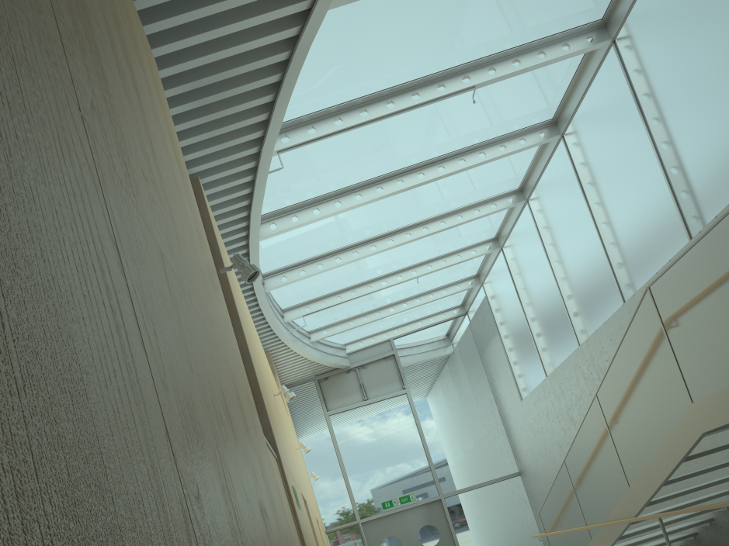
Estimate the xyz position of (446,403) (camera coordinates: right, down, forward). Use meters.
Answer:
(1.91, 2.97, 15.27)

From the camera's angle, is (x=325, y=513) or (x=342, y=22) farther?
(x=325, y=513)

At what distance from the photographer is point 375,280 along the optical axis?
41.8 feet

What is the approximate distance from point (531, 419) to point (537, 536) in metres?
4.46

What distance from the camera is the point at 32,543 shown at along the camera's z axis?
417mm

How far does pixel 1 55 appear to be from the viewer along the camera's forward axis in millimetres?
825

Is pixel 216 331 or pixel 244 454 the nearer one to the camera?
pixel 244 454

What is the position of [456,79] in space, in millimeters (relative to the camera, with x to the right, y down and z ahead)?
(1013, -2010, 8156)

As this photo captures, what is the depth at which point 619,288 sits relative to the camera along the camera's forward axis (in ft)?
29.8

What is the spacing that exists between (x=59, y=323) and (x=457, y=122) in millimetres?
8741

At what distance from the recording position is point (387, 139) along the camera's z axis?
347 inches

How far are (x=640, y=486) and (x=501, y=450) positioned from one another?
29.8 feet

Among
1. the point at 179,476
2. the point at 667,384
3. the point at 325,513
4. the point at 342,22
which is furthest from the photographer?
the point at 325,513

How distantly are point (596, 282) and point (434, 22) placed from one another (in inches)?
167

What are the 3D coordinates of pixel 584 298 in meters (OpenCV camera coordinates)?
(3.27, 0.38, 10.09)

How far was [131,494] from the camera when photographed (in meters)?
0.68

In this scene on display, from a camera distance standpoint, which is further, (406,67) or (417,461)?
(417,461)

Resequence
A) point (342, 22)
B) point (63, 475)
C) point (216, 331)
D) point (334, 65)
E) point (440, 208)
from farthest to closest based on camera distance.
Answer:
point (440, 208)
point (334, 65)
point (342, 22)
point (216, 331)
point (63, 475)

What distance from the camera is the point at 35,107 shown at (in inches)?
35.1

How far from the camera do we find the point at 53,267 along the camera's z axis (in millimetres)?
712

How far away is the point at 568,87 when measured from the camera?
9.41 m

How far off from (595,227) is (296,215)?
402 cm

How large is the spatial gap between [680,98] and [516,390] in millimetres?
7531
